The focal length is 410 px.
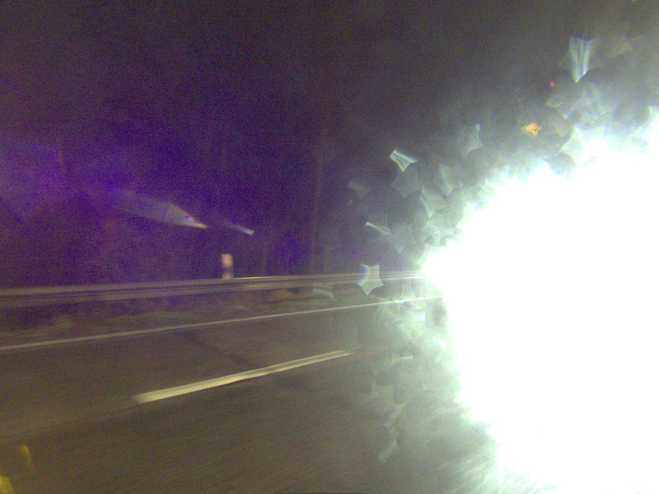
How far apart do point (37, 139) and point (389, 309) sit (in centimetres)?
985

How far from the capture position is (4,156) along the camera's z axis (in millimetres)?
10068

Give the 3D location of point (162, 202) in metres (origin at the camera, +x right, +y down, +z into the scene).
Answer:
(-6.87, -1.74, 16.69)

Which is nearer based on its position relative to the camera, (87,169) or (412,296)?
(412,296)

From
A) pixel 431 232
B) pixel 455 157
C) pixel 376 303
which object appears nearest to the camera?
pixel 376 303

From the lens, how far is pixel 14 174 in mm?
10670

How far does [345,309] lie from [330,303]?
15.4 inches

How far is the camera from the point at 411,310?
9.93 meters

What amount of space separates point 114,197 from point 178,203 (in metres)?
2.43

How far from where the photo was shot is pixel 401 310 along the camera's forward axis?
9.92m

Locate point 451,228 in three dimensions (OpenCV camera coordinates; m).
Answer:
(6.87, -1.01, 23.01)

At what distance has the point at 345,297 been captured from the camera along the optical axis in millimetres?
11078

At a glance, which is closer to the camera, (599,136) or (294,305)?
(294,305)

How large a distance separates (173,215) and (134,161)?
2850 mm

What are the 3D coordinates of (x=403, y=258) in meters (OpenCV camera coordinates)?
(3.84, 0.58, 21.17)

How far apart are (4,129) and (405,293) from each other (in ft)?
40.3

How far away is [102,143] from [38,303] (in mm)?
15709

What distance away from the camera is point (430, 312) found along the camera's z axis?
30.9ft

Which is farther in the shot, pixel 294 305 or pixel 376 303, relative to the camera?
pixel 376 303

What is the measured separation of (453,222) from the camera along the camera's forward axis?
25.0 m

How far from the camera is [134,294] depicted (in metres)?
7.62

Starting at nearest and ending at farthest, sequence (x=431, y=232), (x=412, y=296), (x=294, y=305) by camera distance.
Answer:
(x=294, y=305)
(x=412, y=296)
(x=431, y=232)

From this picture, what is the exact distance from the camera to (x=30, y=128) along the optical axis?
11.0 metres
